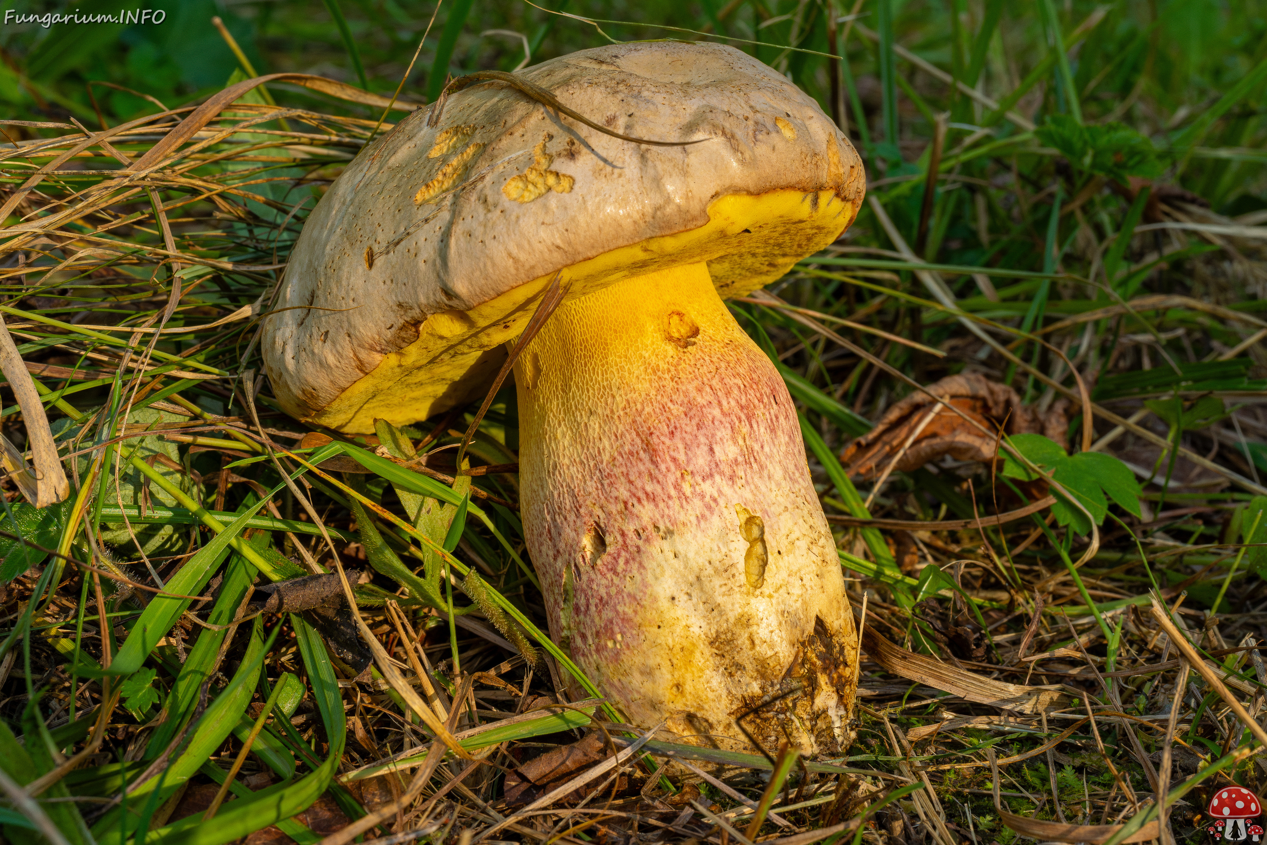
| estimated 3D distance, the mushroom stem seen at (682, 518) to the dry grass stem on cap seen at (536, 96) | 81 mm |
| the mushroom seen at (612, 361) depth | 180 mm |
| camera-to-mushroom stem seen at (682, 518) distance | 171 mm |
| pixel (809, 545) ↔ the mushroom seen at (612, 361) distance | 53 mm |
